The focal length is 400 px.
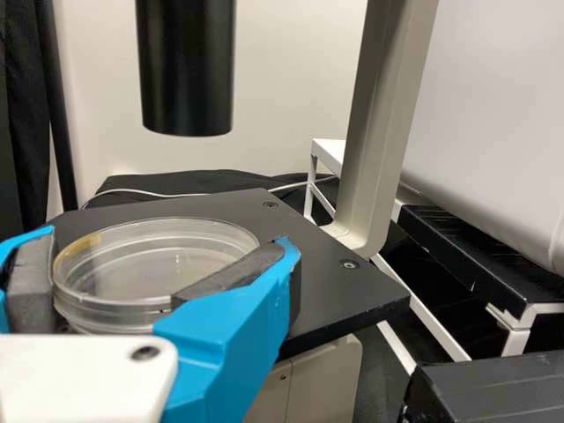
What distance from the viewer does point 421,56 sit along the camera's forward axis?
0.258 meters

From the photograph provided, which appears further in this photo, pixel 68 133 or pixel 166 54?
pixel 68 133

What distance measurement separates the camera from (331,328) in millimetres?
201

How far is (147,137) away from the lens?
100.9 cm

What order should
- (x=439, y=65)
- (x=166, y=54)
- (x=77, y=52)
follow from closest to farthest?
(x=166, y=54), (x=439, y=65), (x=77, y=52)

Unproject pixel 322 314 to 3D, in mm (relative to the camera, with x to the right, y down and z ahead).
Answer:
(23, 55, 206)

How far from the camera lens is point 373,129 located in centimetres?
27.7

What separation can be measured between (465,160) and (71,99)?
89.8 centimetres

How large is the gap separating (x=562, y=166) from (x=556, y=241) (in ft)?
0.172

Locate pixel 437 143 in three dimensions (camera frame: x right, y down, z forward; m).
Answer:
(0.160, -0.065, 0.401)

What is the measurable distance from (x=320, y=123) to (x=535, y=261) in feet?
2.770

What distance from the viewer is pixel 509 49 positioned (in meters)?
0.323

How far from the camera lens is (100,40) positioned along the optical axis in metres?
0.903

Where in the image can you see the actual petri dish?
(133, 265)

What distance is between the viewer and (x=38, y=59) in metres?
0.877

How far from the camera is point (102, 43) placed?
907mm

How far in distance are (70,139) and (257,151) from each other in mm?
465

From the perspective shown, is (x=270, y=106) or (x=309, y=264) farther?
(x=270, y=106)

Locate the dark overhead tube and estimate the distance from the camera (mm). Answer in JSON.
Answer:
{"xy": [186, 71], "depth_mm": 178}
